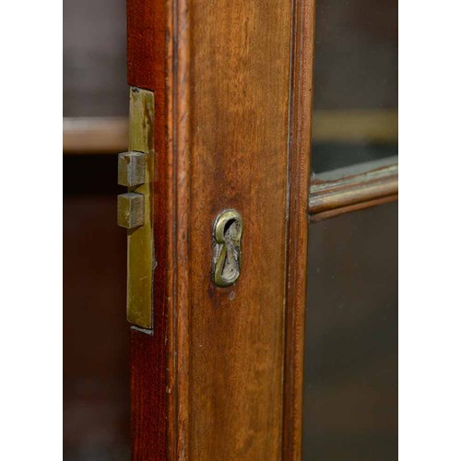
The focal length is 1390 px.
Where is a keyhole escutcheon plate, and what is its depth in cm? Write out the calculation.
Position in the image: (227, 248)
Edges: (224, 286), (230, 209)
Size in the image = √((230 − 224)² + (286 − 209)²) = 77 px
Actual size ≈ 2.3 cm
Depth = focal length × actual size / size in the image = 1390 × 2.3 / 77 = 41.5 cm
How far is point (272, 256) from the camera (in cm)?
43.8
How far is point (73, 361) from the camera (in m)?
0.626
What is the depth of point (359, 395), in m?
0.514
